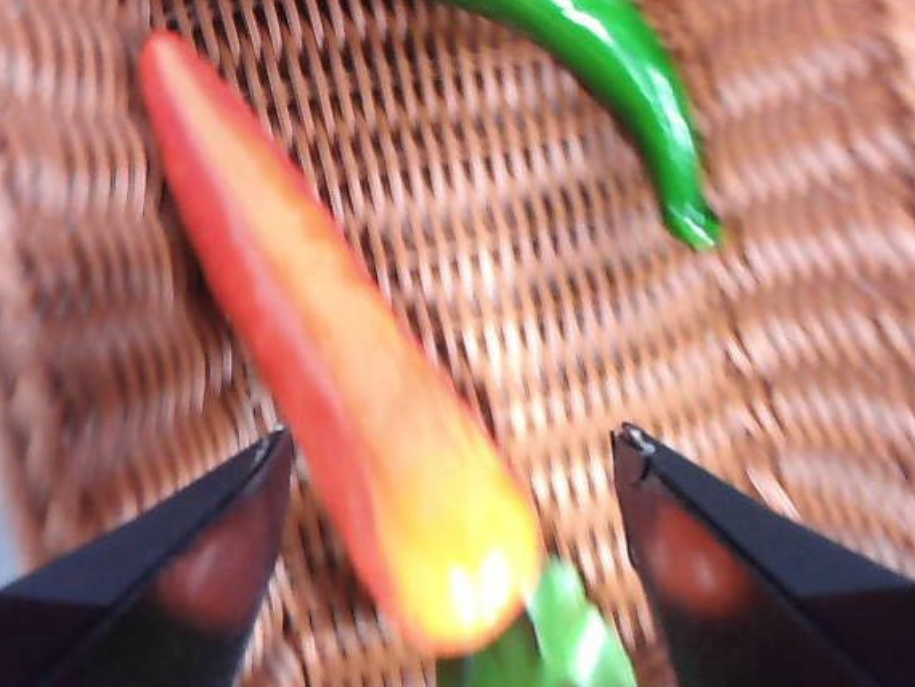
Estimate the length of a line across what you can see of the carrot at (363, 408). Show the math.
True span ≈ 14.7 cm
Edge pixels: (141, 53), (503, 631)
Span in the image = √((503 − 141)² + (631 − 53)²) = 682 px
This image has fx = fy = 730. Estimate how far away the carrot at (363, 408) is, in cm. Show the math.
Depth = focal length × true span ÷ span in the image = 730 × 14.7 ÷ 682 = 15.7 cm
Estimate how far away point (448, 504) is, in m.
0.142
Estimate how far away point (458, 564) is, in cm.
14.0
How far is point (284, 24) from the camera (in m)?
0.194
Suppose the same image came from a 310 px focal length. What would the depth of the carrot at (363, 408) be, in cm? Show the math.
Depth = focal length × true span ÷ span in the image = 310 × 14.7 ÷ 682 = 6.7 cm
